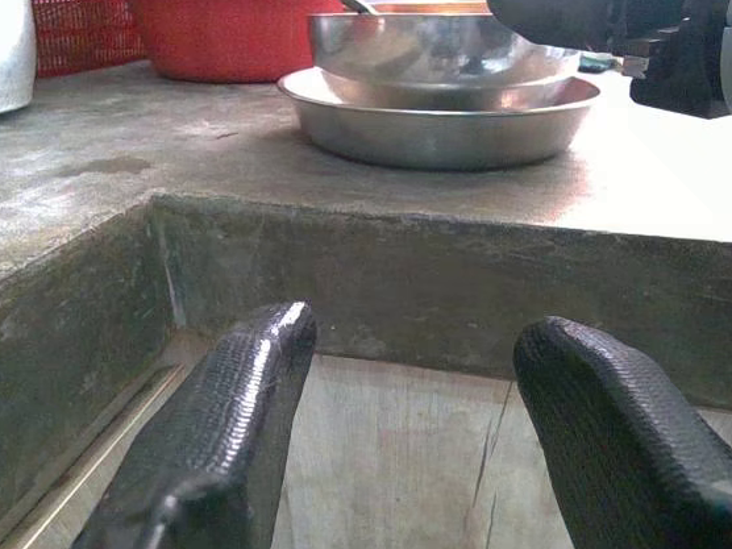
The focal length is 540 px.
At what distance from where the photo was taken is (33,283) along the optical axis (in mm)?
179

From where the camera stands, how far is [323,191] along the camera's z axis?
236 mm

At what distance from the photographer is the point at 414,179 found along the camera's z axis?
0.250 metres

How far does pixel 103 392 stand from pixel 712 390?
0.249 meters

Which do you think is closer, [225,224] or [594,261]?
[594,261]

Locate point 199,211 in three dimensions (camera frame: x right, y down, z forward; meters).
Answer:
(-0.072, -0.027, 0.232)

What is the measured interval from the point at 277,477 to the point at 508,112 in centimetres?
20.0

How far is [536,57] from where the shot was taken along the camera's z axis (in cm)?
23.7

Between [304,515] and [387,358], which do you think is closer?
[387,358]

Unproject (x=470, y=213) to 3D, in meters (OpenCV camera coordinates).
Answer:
(0.042, -0.024, 0.211)

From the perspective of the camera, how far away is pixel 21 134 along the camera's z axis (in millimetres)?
338

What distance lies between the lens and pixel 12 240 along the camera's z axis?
0.193 m

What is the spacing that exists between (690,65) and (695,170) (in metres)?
0.144

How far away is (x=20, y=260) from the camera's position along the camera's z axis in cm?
17.9

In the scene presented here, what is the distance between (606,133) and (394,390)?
20.9 cm

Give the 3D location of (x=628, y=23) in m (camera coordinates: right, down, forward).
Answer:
(0.082, -0.079, 0.164)

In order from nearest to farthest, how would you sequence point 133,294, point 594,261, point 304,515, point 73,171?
point 594,261 < point 133,294 < point 73,171 < point 304,515

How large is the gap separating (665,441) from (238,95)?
1.484 feet

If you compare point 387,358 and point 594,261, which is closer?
point 594,261

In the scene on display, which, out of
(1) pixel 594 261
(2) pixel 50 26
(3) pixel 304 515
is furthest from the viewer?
(2) pixel 50 26

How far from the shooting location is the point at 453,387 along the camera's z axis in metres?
0.272

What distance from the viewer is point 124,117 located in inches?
14.99

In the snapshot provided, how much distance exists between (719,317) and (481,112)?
12.5cm
